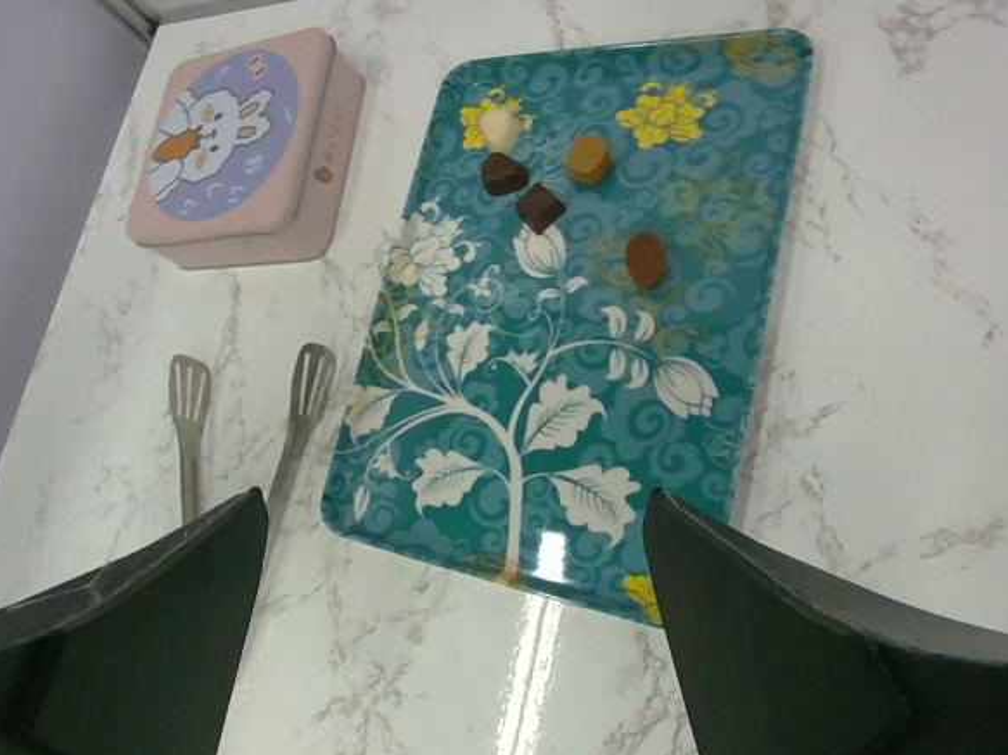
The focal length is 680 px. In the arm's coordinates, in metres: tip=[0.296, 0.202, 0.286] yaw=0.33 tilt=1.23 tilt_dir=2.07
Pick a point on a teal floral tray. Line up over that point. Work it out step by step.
Teal floral tray: pixel (535, 389)
Going straight down, the gripper lands at: (661, 588)
Gap right in the picture: about -0.067 m
Gap up in the picture: about 0.129 m
Picture right, in the arm's axes = (cos(yaw), sin(yaw)) = (cos(0.33), sin(0.33)) = (0.946, 0.324)
Picture up, in the arm's axes = (-sin(yaw), cos(yaw)) = (-0.324, 0.946)
Move = gap right * picture right + gap up * picture up = -0.067 * (0.946, 0.324) + 0.129 * (-0.324, 0.946) = (-0.105, 0.100) m
Goal = tip + move = (0.296, 0.202) + (-0.105, 0.100) = (0.191, 0.302) m
Length of the move = sqrt((-0.105)^2 + 0.100^2) = 0.145 m
Lined up to begin with (within 0.02 m)? 0.145 >= 0.02, so no
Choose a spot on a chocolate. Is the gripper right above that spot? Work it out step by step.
Chocolate: pixel (504, 173)
Going straight down, the gripper lands at: (661, 588)
Gap right in the picture: about -0.077 m
Gap up in the picture: about 0.288 m
Picture right, in the arm's axes = (cos(yaw), sin(yaw)) = (cos(0.33), sin(0.33)) = (0.946, 0.324)
Picture up, in the arm's axes = (-sin(yaw), cos(yaw)) = (-0.324, 0.946)
Move = gap right * picture right + gap up * picture up = -0.077 * (0.946, 0.324) + 0.288 * (-0.324, 0.946) = (-0.166, 0.247) m
Goal = tip + move = (0.296, 0.202) + (-0.166, 0.247) = (0.130, 0.449) m
Length of the move = sqrt((-0.166)^2 + 0.247^2) = 0.298 m
Lined up (within 0.02 m)? 0.298 >= 0.02, so no
